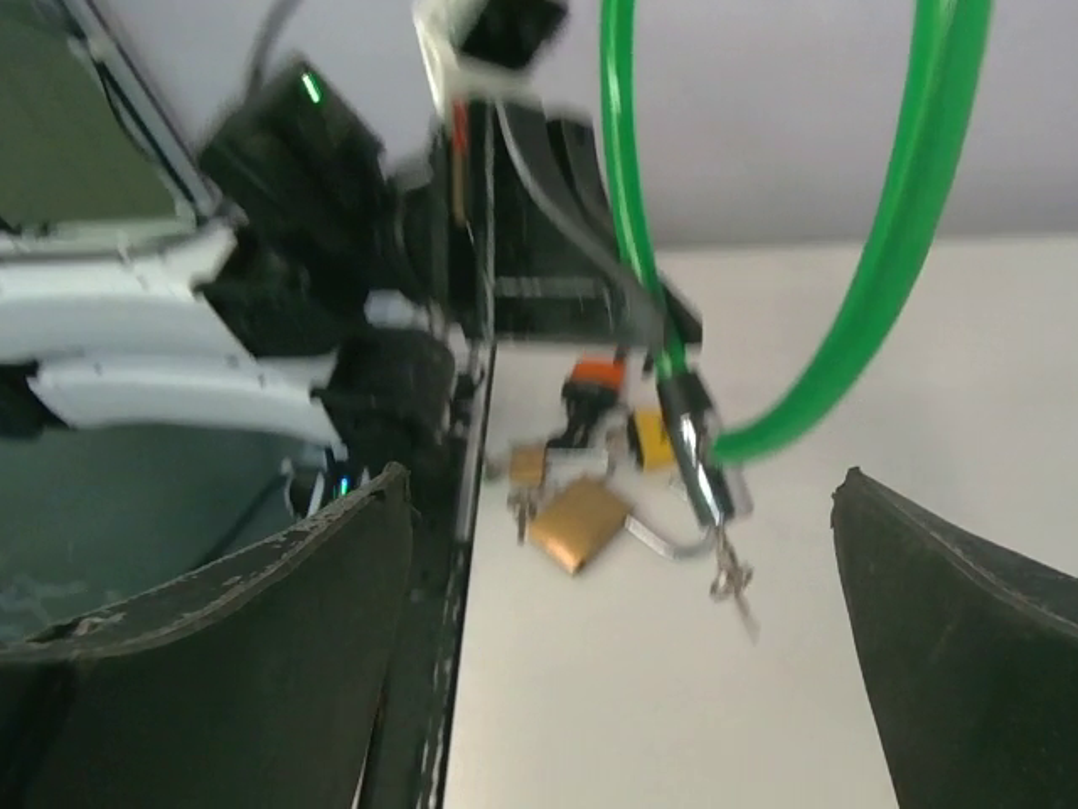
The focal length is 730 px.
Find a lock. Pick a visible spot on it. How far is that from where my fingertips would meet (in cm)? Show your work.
Where the fingertips would meet: pixel (624, 487), depth ≈ 14.9 cm
Lock: pixel (580, 521), depth ≈ 53.2 cm
Ahead = object depth - fingertip depth = 53.2 - 14.9 = 38.3 cm
Right of the fingertips ≈ -3.7 cm
Down from the fingertips ≈ 6.8 cm
Distance = √(ahead² + right² + down²) = √(38.3² + (-3.7)² + 6.8²) = 39.1 cm
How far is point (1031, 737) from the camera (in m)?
0.076
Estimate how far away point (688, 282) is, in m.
0.691
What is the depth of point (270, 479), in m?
0.580
